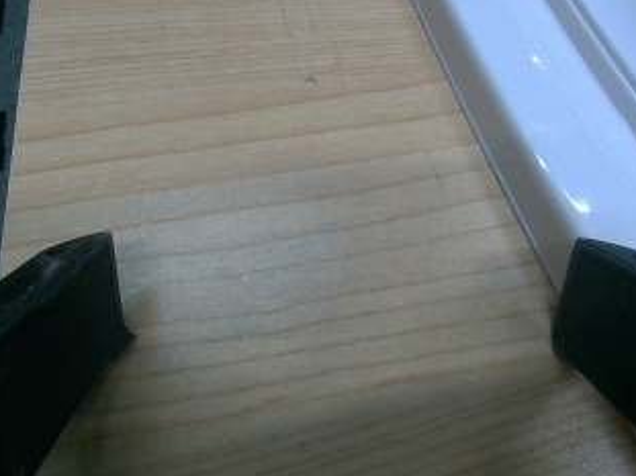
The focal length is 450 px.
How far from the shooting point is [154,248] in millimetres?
106

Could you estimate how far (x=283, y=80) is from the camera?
12.9 cm

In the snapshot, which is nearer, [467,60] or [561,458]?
[561,458]

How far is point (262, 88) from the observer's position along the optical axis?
5.03 inches

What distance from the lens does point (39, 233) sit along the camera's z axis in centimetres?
10.6

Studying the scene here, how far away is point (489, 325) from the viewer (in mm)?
103

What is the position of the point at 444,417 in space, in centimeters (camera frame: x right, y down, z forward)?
(2.6, 3.8, 9.4)

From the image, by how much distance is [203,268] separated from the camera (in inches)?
4.13

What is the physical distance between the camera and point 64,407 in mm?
66

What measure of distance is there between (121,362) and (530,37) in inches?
5.44

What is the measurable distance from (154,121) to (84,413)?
2.99 inches

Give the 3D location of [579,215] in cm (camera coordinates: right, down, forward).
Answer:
(6.1, -0.5, 10.7)

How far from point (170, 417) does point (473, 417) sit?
64mm

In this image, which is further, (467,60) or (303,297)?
(467,60)

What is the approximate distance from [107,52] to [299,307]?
98mm

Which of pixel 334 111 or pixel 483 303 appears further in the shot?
pixel 334 111

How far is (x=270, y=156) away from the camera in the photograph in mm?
119

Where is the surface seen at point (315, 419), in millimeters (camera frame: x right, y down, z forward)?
(-1, 38, 93)

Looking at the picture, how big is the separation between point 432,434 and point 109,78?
12.6 centimetres

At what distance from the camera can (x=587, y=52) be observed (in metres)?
0.131
